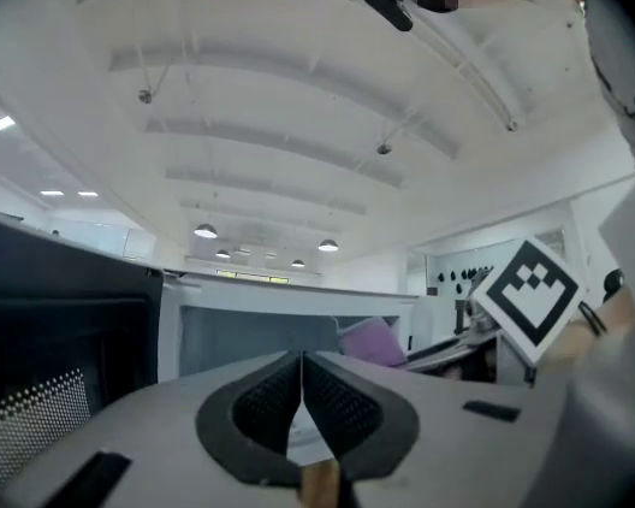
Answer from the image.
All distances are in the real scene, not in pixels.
Q: What's the distance between the spot at (251, 112) and the spot at (308, 181)?
A: Roughly 2.11 m.
Q: Range to the spot at (285, 247)?
A: Roughly 7.61 m from the viewpoint.
Q: nearer the camera? the spot at (308, 181) or the spot at (251, 112)
A: Should be the spot at (251, 112).
Q: From the viewpoint of this shot, is the spot at (245, 170) under 2 m away? (yes/no)
A: no
Q: Which one's nearer, the spot at (211, 107) or the spot at (251, 139)?
A: The spot at (211, 107) is closer.
Q: Could you estimate how far the spot at (362, 160) is from the camera?
A: It's 3.55 m away.
